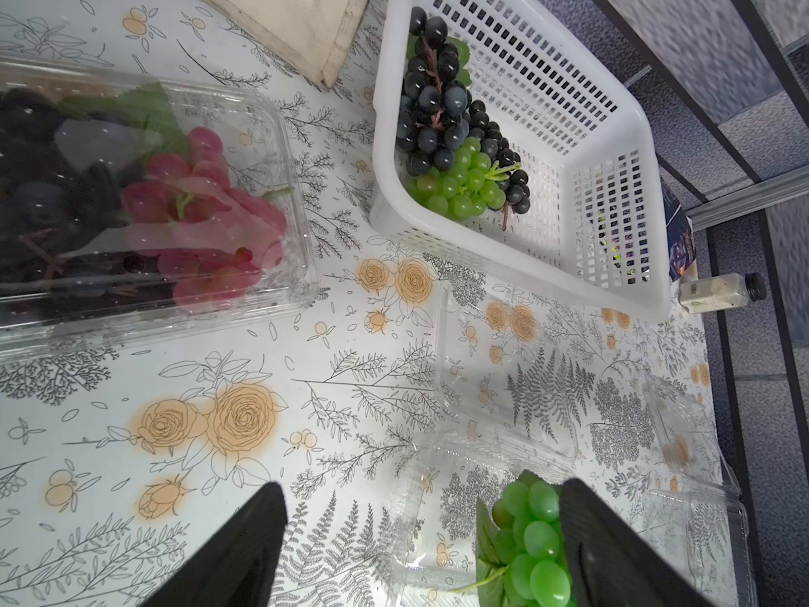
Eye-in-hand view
Always grabbing the leftmost remaining item in view, which of the green leaf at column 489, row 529 or the lid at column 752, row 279 gets picked second?
=> the lid
Of left or right, which half of the picture contains the lid?
=> right
If you push the white perforated plastic basket at column 583, row 251 toward the centre of the photo, on which side of it are you, left or right?
=> right
Dragging both straight at the camera, does the green leaf reach it after the lid?
=> no
Splitting the photo down the middle, which half would be safe to throw away if the part of the white perforated plastic basket at column 583, row 251 is needed, right or left?
=> left
When a scanner sweeps this picture from top to bottom, does it reach the green leaf later than the lid?
=> yes
